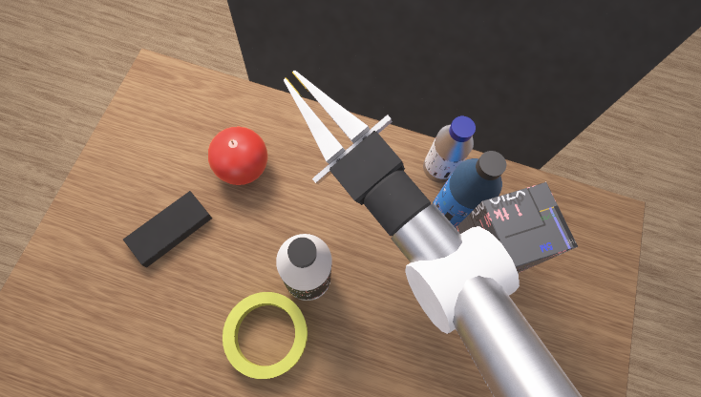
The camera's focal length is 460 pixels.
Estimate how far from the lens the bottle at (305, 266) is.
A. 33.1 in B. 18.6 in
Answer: B. 18.6 in
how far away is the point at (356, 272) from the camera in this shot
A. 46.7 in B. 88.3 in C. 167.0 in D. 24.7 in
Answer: D. 24.7 in
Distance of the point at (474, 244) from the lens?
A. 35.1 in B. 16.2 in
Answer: B. 16.2 in
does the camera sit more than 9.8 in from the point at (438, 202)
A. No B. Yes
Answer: B. Yes
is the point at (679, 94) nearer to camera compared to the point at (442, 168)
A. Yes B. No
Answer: B. No
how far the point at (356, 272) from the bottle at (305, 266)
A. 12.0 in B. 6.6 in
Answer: B. 6.6 in
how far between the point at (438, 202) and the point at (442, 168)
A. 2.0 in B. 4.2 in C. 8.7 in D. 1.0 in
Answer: A. 2.0 in
